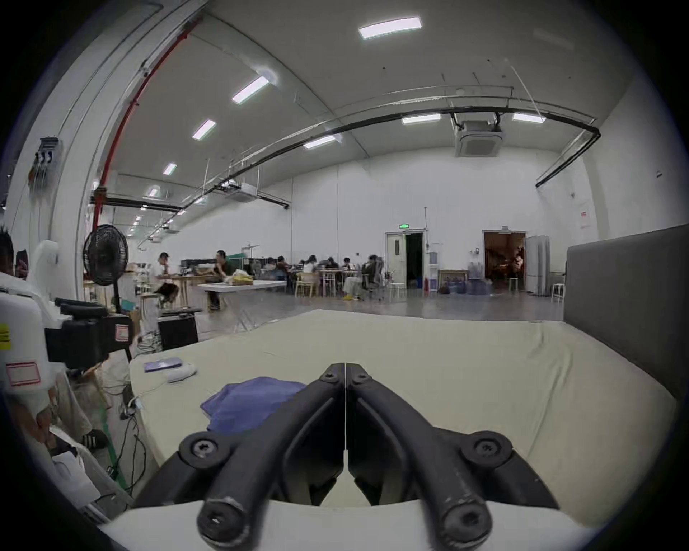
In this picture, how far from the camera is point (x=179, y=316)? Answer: about 1.46 m
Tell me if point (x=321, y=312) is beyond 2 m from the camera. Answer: no
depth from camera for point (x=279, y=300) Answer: about 5.14 m
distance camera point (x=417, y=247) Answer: about 6.84 m
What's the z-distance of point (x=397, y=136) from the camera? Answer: about 5.77 m
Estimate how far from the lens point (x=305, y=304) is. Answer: about 4.68 m
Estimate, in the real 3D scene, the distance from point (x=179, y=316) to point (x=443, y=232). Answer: about 7.10 m
